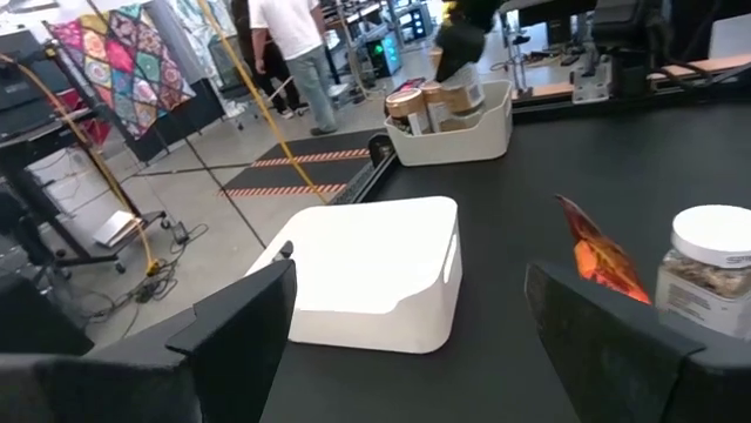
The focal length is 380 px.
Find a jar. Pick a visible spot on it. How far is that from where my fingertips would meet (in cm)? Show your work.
Where the fingertips would meet: pixel (413, 281), depth ≈ 11.0 cm
Jar: pixel (405, 103), depth ≈ 59.9 cm
Ahead = object depth - fingertip depth = 59.9 - 11.0 = 48.9 cm
Right of the fingertips ≈ 3.2 cm
Down from the fingertips ≈ -19.4 cm
Distance = √(ahead² + right² + down²) = √(48.9² + 3.2² + (-19.4)²) = 52.7 cm
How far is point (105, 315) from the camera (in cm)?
216.6
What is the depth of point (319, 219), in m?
0.436
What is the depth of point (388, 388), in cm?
31.9
